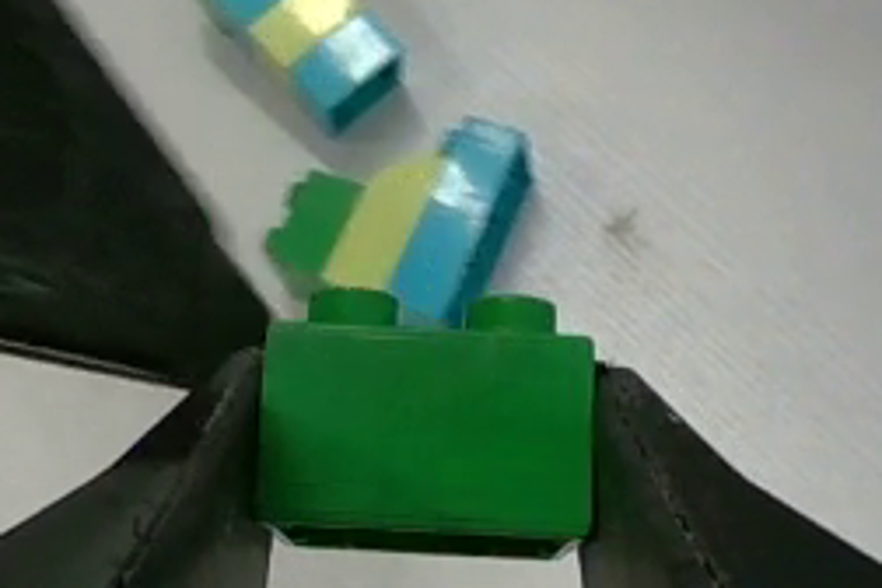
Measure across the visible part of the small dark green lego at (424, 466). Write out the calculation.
Physical size ≈ 2.0 cm
Endpoints: (422, 547), (430, 330)
Apparent size = √((430 − 422)² + (547 − 330)²) = 217 px
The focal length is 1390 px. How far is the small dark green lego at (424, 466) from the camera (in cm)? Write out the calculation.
Distance from the camera = focal length × physical size ÷ apparent size = 1390 × 2.0 ÷ 217 = 12.8 cm
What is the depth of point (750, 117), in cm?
43.2
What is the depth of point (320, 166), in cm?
45.1
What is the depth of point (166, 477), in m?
0.11
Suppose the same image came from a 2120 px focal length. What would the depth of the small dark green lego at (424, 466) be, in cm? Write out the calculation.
Distance from the camera = focal length × physical size ÷ apparent size = 2120 × 2.0 ÷ 217 = 19.5 cm
